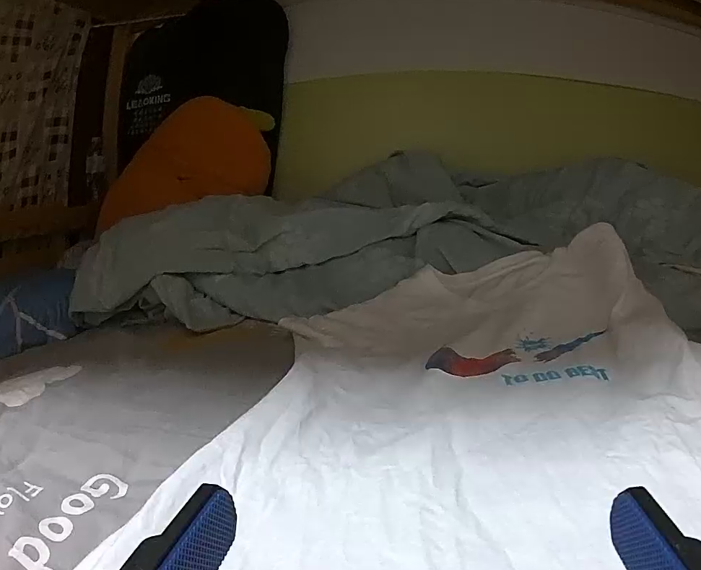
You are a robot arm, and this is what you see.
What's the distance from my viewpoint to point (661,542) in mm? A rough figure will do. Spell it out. sixty-one millimetres
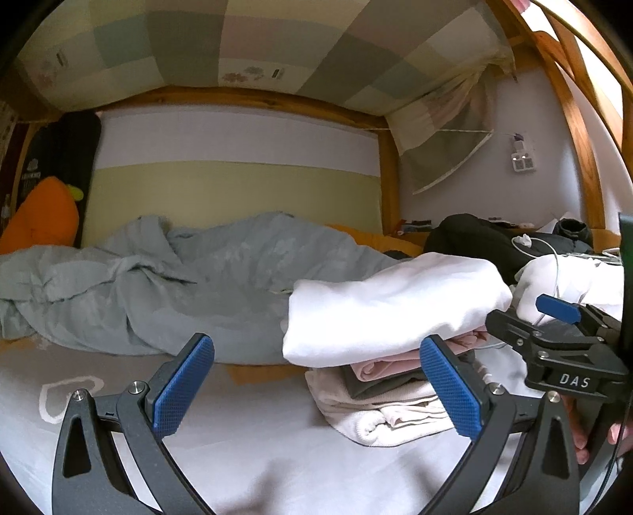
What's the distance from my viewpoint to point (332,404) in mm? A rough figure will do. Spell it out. two hundred twenty-seven millimetres
